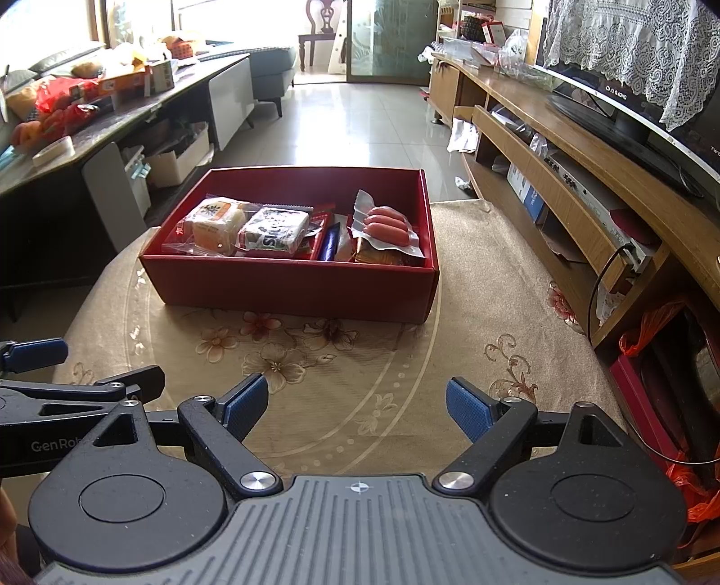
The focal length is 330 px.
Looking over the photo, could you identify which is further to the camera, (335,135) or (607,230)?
(335,135)

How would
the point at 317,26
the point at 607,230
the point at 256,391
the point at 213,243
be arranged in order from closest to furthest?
the point at 256,391
the point at 213,243
the point at 607,230
the point at 317,26

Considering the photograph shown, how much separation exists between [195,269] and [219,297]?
38 millimetres

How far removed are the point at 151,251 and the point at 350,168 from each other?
24.4 cm

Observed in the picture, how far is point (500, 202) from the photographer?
0.760 meters

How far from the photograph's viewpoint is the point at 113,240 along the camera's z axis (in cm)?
47.8

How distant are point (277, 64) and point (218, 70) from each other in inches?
23.78

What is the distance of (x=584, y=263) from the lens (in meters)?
0.613

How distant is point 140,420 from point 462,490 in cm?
7.5

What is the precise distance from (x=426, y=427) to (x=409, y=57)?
9.467ft

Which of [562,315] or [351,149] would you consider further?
[351,149]

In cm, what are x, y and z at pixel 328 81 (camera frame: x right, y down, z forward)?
(-23.5, -176.4, 225.1)

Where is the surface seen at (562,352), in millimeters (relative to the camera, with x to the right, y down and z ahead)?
(202, 49, 287)

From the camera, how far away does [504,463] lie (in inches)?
2.43

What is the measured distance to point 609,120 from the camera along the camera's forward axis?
2.024ft

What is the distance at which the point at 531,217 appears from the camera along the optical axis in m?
0.709

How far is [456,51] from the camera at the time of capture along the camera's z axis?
3.382ft

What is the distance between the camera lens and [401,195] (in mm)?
393

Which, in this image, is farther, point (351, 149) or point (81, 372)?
point (351, 149)

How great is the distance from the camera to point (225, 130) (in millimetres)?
1026

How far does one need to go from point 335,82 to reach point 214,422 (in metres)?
2.762

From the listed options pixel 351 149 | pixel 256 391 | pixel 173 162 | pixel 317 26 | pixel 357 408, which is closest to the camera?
pixel 256 391

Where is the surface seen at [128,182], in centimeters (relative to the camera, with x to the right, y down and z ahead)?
(-44.1, -23.2, 50.4)
